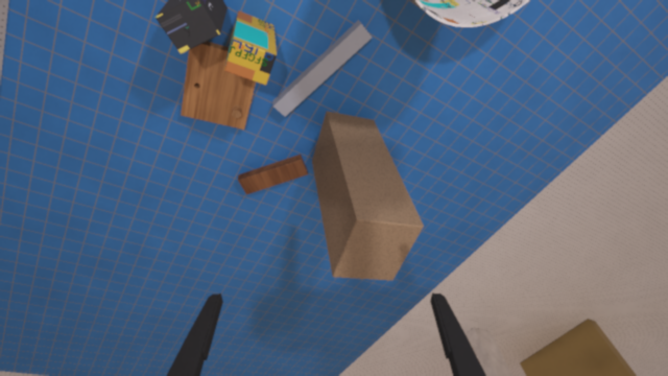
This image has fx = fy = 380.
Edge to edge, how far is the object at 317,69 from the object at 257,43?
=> 1.6 inches
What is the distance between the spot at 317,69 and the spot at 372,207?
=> 6.0 inches
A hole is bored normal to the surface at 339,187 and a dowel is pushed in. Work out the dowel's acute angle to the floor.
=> 0 degrees
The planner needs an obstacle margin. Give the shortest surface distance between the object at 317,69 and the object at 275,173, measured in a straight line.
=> 2.2 inches
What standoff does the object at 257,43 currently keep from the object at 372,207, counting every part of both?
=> 3.5 inches
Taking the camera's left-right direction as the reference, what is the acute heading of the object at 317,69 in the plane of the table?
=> 41 degrees
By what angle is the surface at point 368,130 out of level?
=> 90 degrees
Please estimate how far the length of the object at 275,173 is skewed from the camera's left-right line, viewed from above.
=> 16 degrees
